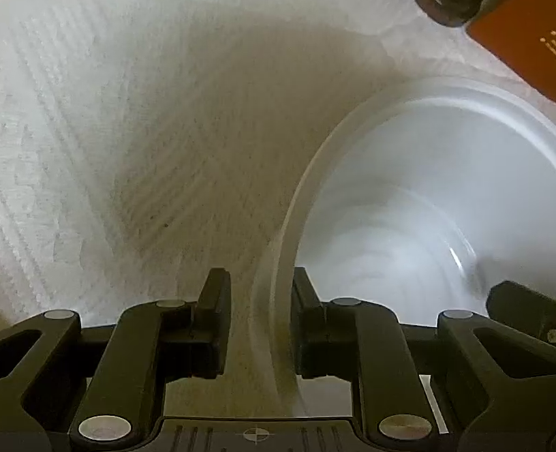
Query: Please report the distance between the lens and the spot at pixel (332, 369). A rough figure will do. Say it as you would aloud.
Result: One hundred five millimetres.
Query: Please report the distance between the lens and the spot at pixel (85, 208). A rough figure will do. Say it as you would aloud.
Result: One hundred seventy-seven millimetres.
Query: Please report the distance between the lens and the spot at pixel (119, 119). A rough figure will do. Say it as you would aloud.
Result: One hundred eighty-six millimetres.
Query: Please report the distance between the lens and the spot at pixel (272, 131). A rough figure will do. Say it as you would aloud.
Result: Two hundred ten millimetres.
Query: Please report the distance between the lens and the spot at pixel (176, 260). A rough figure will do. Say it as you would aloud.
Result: One hundred eighty-seven millimetres.
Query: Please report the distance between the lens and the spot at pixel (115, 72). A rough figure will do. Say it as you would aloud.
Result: One hundred eighty-seven millimetres.
